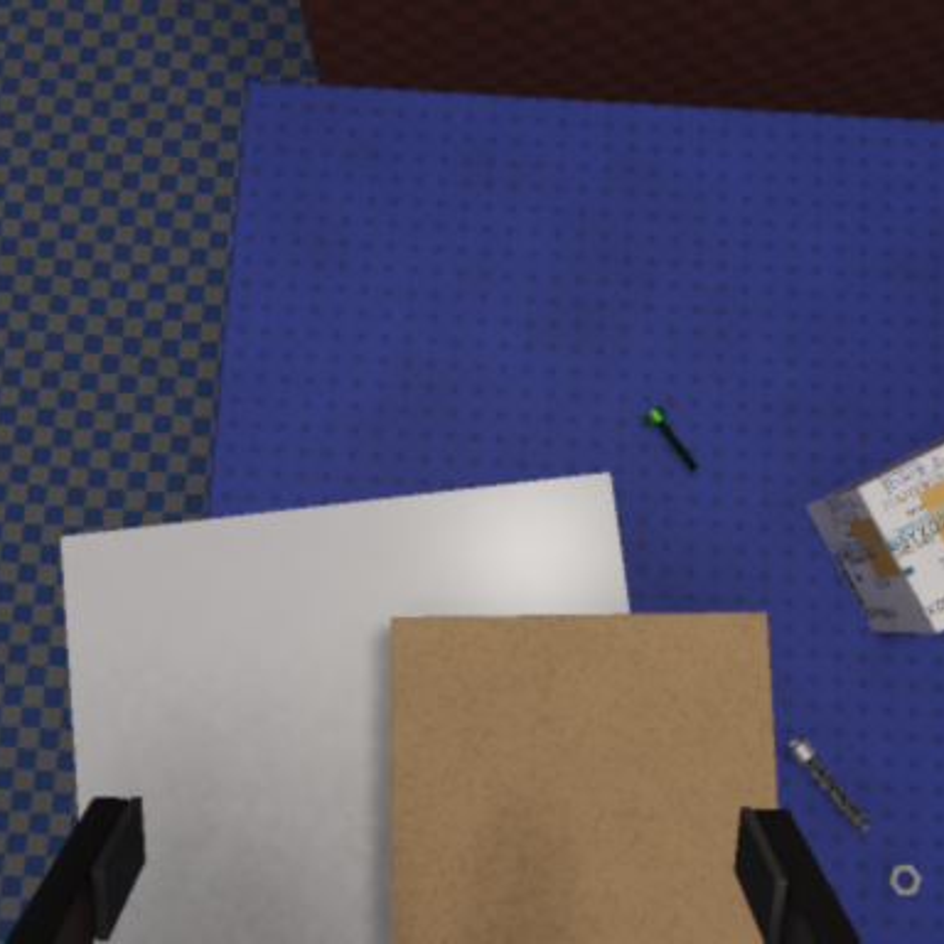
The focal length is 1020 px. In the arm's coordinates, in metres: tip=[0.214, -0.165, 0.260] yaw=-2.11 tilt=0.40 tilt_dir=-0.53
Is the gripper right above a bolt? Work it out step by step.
Bolt: at (669, 436)
Spot straight below the gripper: (446, 711)
Offset right in the picture: about 0.107 m
Offset up in the picture: about 0.127 m
Picture right, in the arm's axes = (cos(yaw), sin(yaw)) = (cos(-2.11), sin(-2.11)) = (-0.513, -0.858)
Picture up, in the arm's axes = (-sin(yaw), cos(yaw)) = (0.858, -0.513)
Move = offset right * picture right + offset up * picture up = 0.107 * (-0.513, -0.858) + 0.127 * (0.858, -0.513) = (0.054, -0.157) m
New position = tip + move = (0.214, -0.165) + (0.054, -0.157) = (0.268, -0.322) m
Distance to move = sqrt(0.054^2 + (-0.157)^2) = 0.166 m
Lined up (within 0.02 m)? 0.166 >= 0.02, so no
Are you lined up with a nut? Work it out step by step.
Nut: at (910, 878)
Spot straight below the gripper: (446, 711)
Offset right in the picture: about 0.218 m
Offset up in the picture: about -0.079 m
Picture right, in the arm's axes = (cos(yaw), sin(yaw)) = (cos(-2.11), sin(-2.11)) = (-0.513, -0.858)
Picture up, in the arm's axes = (-sin(yaw), cos(yaw)) = (0.858, -0.513)
Move = offset right * picture right + offset up * picture up = 0.218 * (-0.513, -0.858) + (-0.079) * (0.858, -0.513) = (-0.180, -0.147) m
New position = tip + move = (0.214, -0.165) + (-0.180, -0.147) = (0.034, -0.312) m
Distance to move = sqrt((-0.180)^2 + (-0.147)^2) = 0.232 m
Lined up (within 0.02 m)? 0.232 >= 0.02, so no
